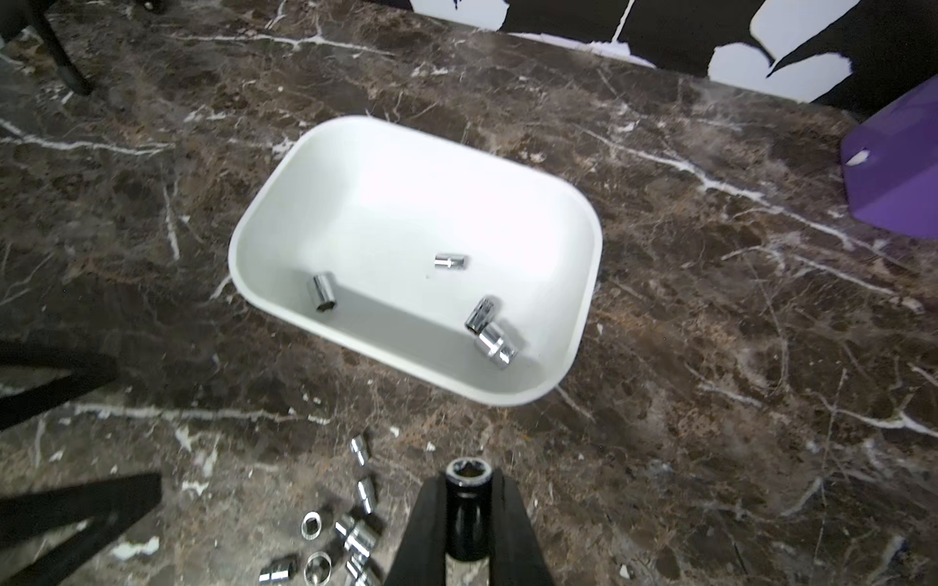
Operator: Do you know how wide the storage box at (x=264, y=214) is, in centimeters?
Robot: 23.9 centimeters
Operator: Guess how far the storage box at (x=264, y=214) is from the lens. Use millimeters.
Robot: 239 millimeters
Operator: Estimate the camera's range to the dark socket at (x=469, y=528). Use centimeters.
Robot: 8.2 centimeters
